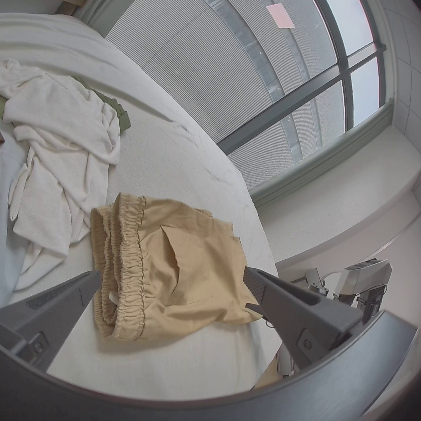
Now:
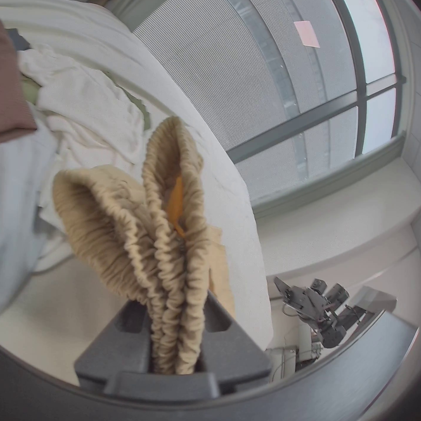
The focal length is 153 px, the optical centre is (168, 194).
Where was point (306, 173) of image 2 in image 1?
[300, 155]
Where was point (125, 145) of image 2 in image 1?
[99, 146]
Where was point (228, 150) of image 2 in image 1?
[218, 142]
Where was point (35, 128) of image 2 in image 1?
[2, 140]
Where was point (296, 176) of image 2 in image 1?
[290, 159]
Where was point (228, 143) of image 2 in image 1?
[217, 135]
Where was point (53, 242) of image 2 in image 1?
[32, 257]
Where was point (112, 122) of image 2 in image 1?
[82, 124]
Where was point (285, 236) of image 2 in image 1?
[288, 221]
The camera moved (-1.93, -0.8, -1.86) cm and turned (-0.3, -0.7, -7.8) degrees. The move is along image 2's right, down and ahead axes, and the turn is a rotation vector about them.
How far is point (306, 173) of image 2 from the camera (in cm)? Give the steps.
In image 1: (300, 155)
Lens distortion: too large to triangulate
Depth by eye ≈ 135.7 cm
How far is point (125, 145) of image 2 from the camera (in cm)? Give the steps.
In image 1: (99, 146)
Lens distortion: too large to triangulate
Depth by eye ≈ 21.0 cm
